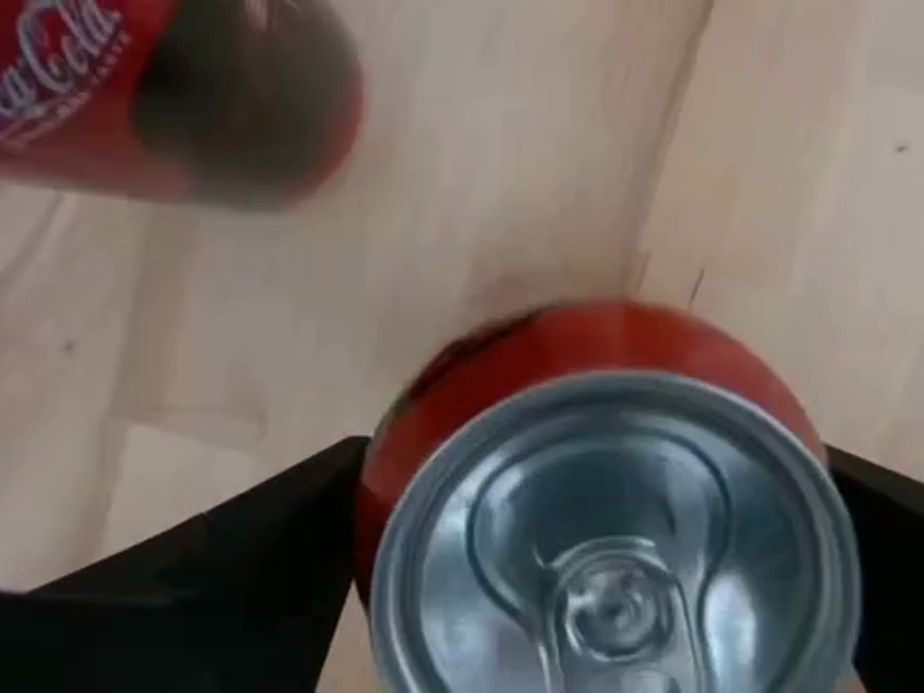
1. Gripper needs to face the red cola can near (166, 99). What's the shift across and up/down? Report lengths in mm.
left: 62 mm, up: 58 mm
